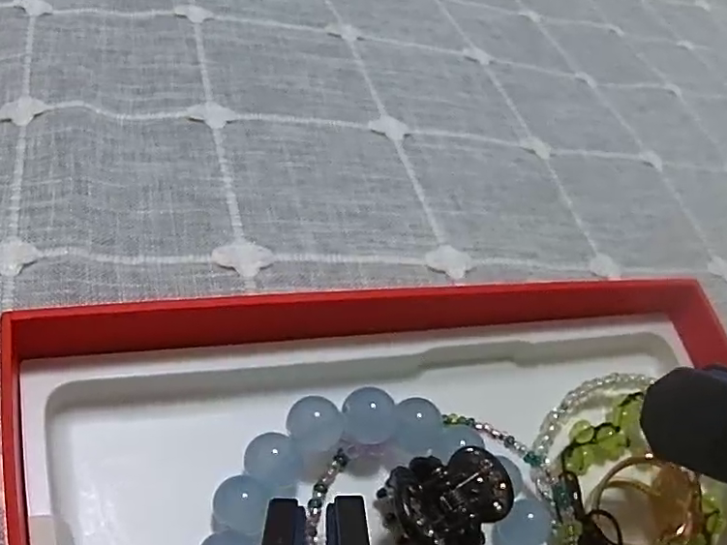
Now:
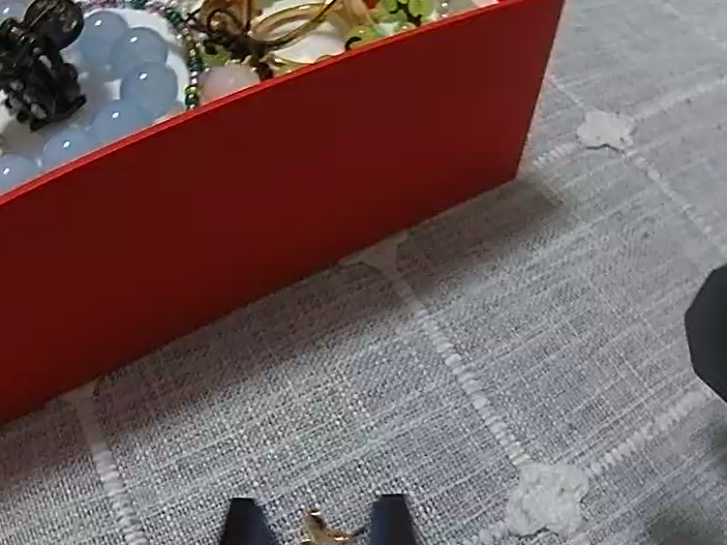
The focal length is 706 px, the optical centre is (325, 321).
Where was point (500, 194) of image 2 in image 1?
out of view
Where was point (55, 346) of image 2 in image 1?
out of view
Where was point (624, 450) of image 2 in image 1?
out of view
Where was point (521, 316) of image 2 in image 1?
out of view
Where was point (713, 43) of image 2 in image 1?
out of view
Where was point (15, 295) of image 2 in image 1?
out of view
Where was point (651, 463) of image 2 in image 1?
out of view
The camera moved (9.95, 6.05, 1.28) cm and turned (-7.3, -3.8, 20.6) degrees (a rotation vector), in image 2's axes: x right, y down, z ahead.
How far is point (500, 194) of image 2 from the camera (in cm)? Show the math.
In image 1: out of view, so can't triangulate
Depth by eye ≈ 16.5 cm
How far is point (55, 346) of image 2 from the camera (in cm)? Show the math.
In image 1: out of view, so can't triangulate
Depth by eye ≈ 12.6 cm
